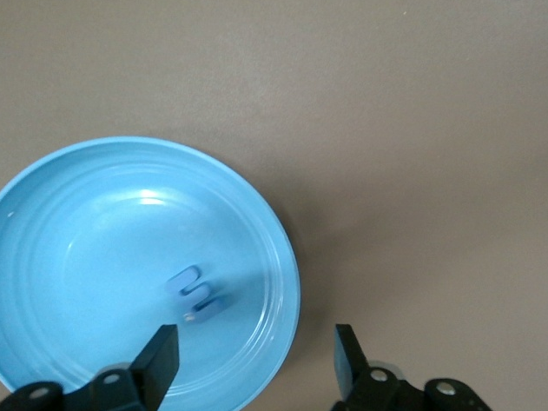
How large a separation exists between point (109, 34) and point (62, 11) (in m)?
0.028

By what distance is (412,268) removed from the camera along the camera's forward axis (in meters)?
0.239

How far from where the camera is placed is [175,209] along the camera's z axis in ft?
0.706

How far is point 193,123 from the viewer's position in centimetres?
21.6

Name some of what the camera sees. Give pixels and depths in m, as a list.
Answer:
- blue plate (67, 207): 0.209 m

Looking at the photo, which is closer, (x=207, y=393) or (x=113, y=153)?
(x=113, y=153)

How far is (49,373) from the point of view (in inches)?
8.55

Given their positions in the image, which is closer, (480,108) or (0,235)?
(0,235)

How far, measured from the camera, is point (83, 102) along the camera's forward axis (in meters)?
0.209

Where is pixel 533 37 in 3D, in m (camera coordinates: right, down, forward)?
(0.173, -0.112, 0.223)

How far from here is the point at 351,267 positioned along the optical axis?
0.773 feet

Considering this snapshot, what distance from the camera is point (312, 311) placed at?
238 millimetres

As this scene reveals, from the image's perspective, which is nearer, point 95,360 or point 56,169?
point 56,169

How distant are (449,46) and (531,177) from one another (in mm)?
110

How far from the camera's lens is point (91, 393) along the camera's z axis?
10.4 cm

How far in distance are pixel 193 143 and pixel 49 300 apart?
13.8cm

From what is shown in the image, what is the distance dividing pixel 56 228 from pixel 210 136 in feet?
0.371

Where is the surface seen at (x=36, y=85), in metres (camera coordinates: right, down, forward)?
(-0.145, -0.073, 0.206)
